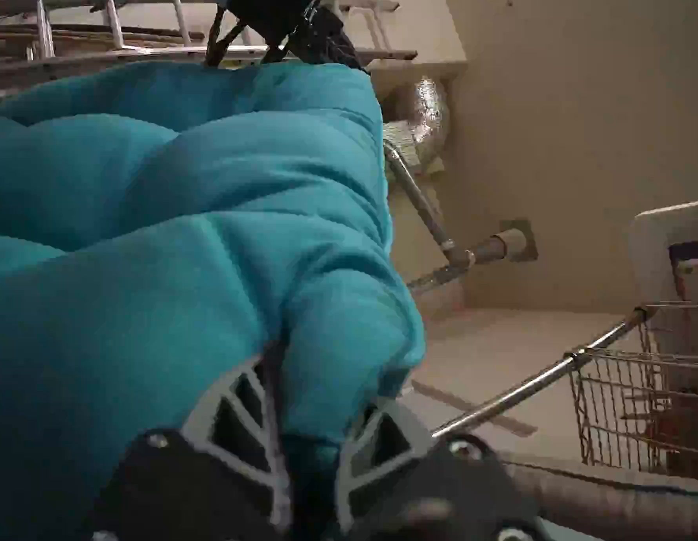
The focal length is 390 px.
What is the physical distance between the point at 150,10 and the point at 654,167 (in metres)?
2.59

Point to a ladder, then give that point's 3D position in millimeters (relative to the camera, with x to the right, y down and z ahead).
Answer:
[83,23], at (-1318, -1253, 1578)

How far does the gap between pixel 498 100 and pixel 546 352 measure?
1.57 m

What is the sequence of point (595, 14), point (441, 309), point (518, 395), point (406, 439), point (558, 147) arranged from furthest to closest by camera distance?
point (441, 309) > point (558, 147) > point (595, 14) > point (518, 395) > point (406, 439)

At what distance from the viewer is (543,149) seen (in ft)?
7.34

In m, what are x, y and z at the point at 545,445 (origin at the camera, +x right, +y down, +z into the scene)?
(0.640, 0.564, 1.201)

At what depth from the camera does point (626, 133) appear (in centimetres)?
177.3

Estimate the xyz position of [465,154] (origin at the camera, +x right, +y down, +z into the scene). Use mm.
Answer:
(863, -844, 2796)

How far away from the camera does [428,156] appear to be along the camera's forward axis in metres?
2.70

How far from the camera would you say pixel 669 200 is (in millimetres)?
1676

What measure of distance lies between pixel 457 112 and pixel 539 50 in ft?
2.51

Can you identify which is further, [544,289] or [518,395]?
[544,289]

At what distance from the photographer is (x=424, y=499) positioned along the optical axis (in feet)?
0.21

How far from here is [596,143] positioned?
193.7 cm

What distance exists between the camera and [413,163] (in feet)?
8.34

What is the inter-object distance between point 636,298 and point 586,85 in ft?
3.78

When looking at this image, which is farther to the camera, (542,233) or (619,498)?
(542,233)

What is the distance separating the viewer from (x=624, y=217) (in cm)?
192.2
